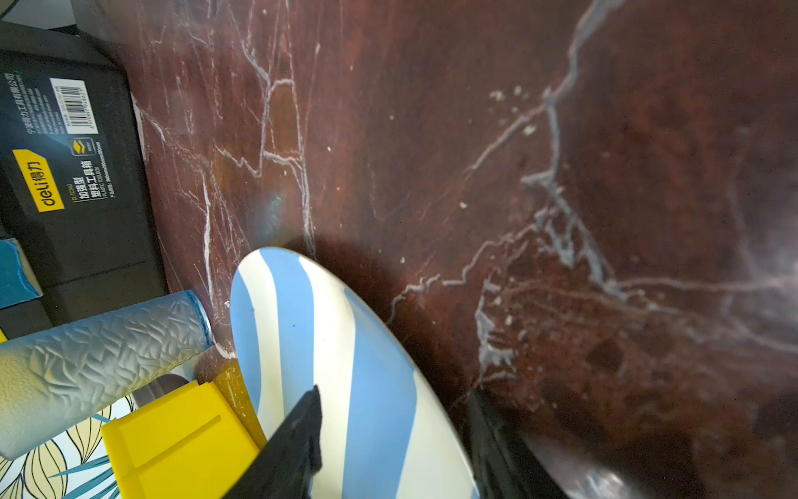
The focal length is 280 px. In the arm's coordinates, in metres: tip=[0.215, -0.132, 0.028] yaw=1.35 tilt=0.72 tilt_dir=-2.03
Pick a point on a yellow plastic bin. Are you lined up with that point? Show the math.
Yellow plastic bin: at (181, 448)
Where the gripper would land if lowered vertically: (408, 383)
Gap right in the image ≈ -0.245 m
Gap up in the image ≈ -0.188 m
Image right, in the arm's axes = (cos(yaw), sin(yaw)) = (cos(1.35), sin(1.35)) = (0.219, 0.976)
Image up, in the arm's axes = (-sin(yaw), cos(yaw)) = (-0.976, 0.219)
Move = gap right * image right + gap up * image up = -0.245 * (0.219, 0.976) + (-0.188) * (-0.976, 0.219) = (0.130, -0.280) m
New position = tip + move = (0.215, -0.132) + (0.130, -0.280) = (0.345, -0.412) m
Length of the move = sqrt(0.130^2 + (-0.280)^2) = 0.309 m
Lined up (within 0.02 m)? 0.309 >= 0.02, so no
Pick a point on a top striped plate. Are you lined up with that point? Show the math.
Top striped plate: at (309, 335)
Where the gripper would land if lowered vertically: (408, 383)
Gap right in the image ≈ -0.067 m
Gap up in the image ≈ -0.012 m, ignoring height (the point only appears above the landing spot because of the viewpoint)
Image right, in the arm's axes = (cos(yaw), sin(yaw)) = (cos(1.35), sin(1.35)) = (0.219, 0.976)
Image up, in the arm's axes = (-sin(yaw), cos(yaw)) = (-0.976, 0.219)
Move = gap right * image right + gap up * image up = -0.067 * (0.219, 0.976) + (-0.012) * (-0.976, 0.219) = (-0.003, -0.068) m
New position = tip + move = (0.215, -0.132) + (-0.003, -0.068) = (0.212, -0.200) m
Length of the move = sqrt((-0.003)^2 + (-0.068)^2) = 0.068 m
Lined up (within 0.02 m)? 0.068 >= 0.02, so no
